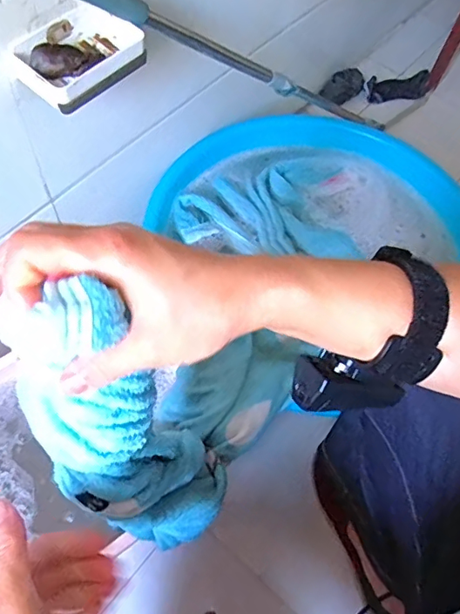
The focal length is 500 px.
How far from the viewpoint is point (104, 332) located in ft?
0.771

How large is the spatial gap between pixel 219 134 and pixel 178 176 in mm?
123

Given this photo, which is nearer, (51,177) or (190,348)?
(190,348)

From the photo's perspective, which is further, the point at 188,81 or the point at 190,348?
the point at 188,81

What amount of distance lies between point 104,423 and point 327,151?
2.834 ft

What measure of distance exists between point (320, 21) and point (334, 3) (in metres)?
0.052

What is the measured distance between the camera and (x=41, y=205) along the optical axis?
71.4 cm

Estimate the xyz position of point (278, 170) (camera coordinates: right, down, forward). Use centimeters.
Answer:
(9.6, -27.3, 99.8)

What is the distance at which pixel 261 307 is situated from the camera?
0.258m

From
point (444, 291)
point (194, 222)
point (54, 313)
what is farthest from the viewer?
point (194, 222)

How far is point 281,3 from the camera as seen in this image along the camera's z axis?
1276 mm

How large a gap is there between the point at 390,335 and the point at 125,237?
153mm

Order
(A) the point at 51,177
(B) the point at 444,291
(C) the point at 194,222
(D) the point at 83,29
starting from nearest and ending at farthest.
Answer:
(B) the point at 444,291 < (D) the point at 83,29 < (A) the point at 51,177 < (C) the point at 194,222

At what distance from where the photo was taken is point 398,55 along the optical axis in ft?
4.780

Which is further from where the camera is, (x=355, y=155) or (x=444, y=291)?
(x=355, y=155)

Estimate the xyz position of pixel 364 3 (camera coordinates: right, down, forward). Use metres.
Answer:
(0.357, -0.806, 1.324)

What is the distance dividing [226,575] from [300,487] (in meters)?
0.176

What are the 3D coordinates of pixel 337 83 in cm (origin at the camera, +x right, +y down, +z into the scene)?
(26.4, -55.1, 122.9)

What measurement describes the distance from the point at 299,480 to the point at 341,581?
0.156 metres

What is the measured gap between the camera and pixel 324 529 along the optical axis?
815mm

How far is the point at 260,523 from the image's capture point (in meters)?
0.807

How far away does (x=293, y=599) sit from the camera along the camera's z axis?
0.776 m

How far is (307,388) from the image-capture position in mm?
325
